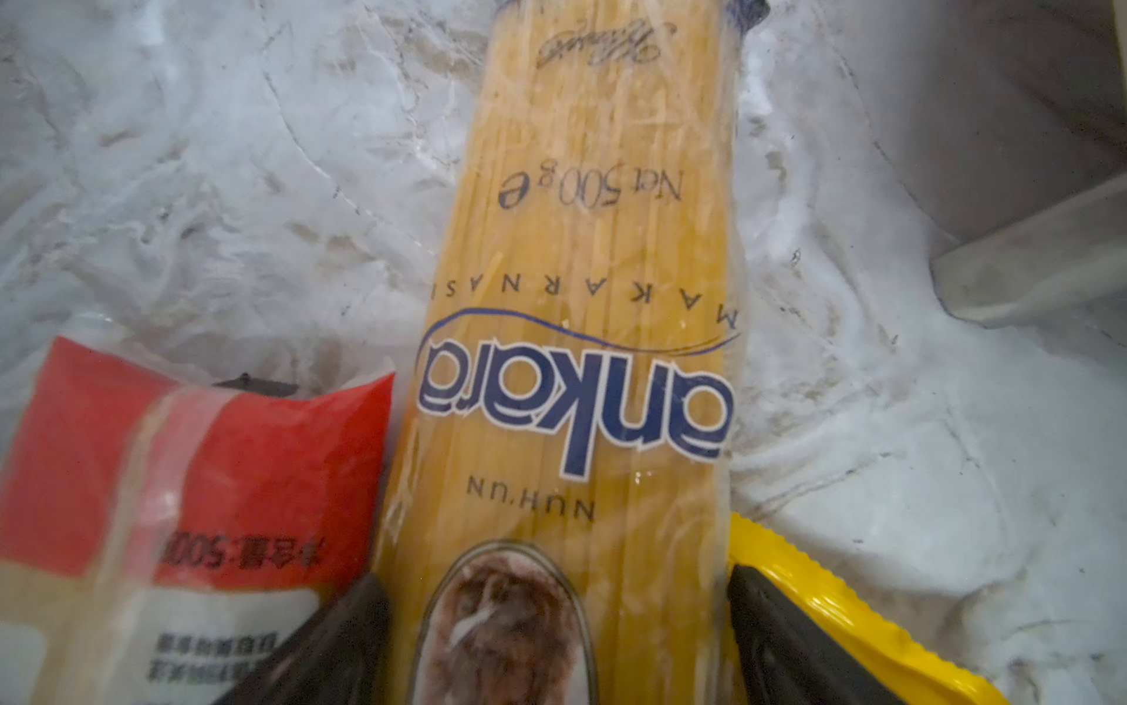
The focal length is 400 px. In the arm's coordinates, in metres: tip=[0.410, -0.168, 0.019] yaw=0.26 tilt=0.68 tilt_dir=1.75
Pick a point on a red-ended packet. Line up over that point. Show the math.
Red-ended packet: at (189, 503)
Spot straight below the gripper: (553, 600)
Offset right in the image ≈ -0.075 m
Offset up in the image ≈ 0.023 m
Image right, in the arm's axes = (cos(yaw), sin(yaw)) = (cos(0.26), sin(0.26)) = (0.966, 0.257)
Image up, in the arm's axes = (-sin(yaw), cos(yaw)) = (-0.257, 0.966)
Move = offset right × image right + offset up × image up = -0.075 × (0.966, 0.257) + 0.023 × (-0.257, 0.966) = (-0.078, 0.003) m
Target = tip + move = (0.410, -0.168) + (-0.078, 0.003) = (0.332, -0.165) m
Distance to move = √((-0.078)² + 0.003²) = 0.078 m
Already lined up (within 0.02 m)? 0.078 ≥ 0.02, so no
